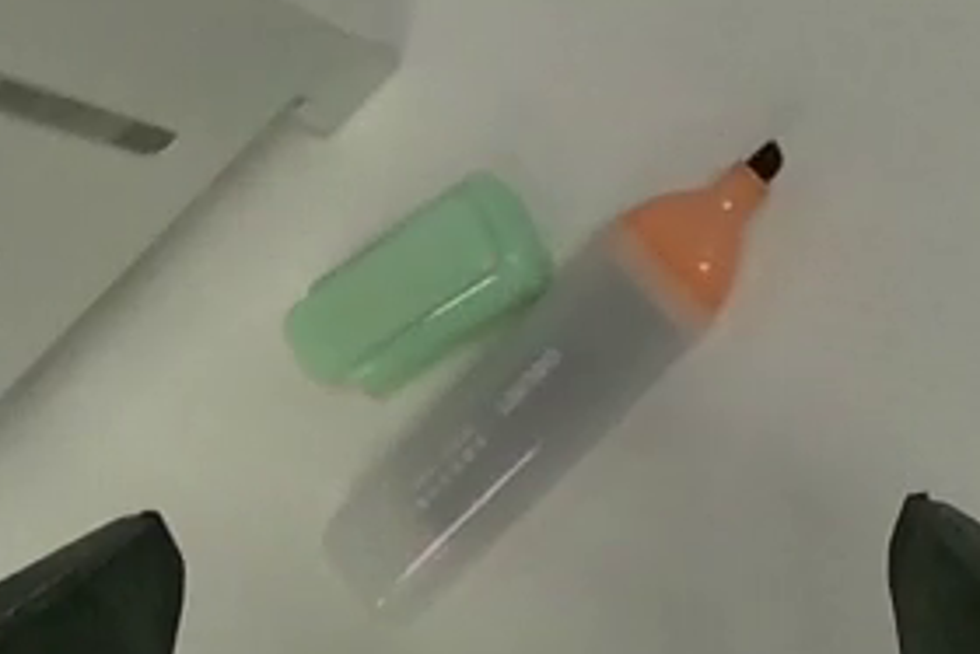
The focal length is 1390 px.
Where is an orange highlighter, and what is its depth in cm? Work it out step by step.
Pixel: (649, 281)
Opposite edges: (358, 587), (778, 147)
Size in the image = sqrt((778 - 358)^2 + (587 - 147)^2) = 608 px
Physical size: about 10.7 cm
Distance from the camera = focal length * physical size / size in the image = 1390 * 10.7 / 608 = 24.5 cm
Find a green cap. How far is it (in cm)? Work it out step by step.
Pixel: (460, 260)
Opposite edges: (305, 365), (530, 217)
Size in the image = sqrt((530 - 305)^2 + (365 - 217)^2) = 269 px
Physical size: about 4.6 cm
Distance from the camera = focal length * physical size / size in the image = 1390 * 4.6 / 269 = 23.8 cm
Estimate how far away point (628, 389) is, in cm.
23.4
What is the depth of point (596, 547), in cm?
23.4
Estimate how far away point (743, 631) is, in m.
0.225
